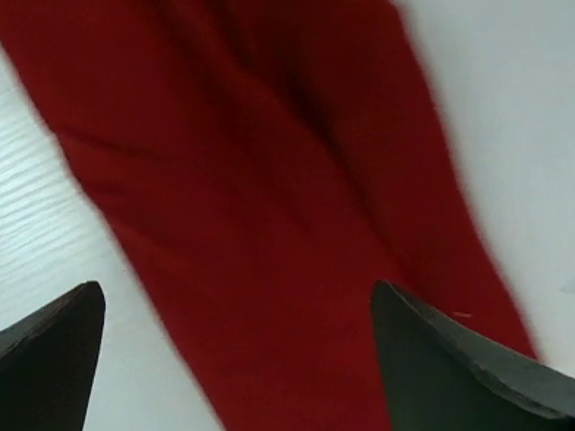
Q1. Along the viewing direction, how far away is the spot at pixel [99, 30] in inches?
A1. 9.0 inches.

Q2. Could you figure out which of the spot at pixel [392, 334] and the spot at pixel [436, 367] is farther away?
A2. The spot at pixel [392, 334].

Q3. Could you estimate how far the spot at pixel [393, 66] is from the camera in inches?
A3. 10.0 inches.

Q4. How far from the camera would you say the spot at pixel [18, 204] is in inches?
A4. 10.0 inches.

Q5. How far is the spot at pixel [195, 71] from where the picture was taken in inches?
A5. 9.5 inches.

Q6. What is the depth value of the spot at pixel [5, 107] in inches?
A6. 9.5 inches.

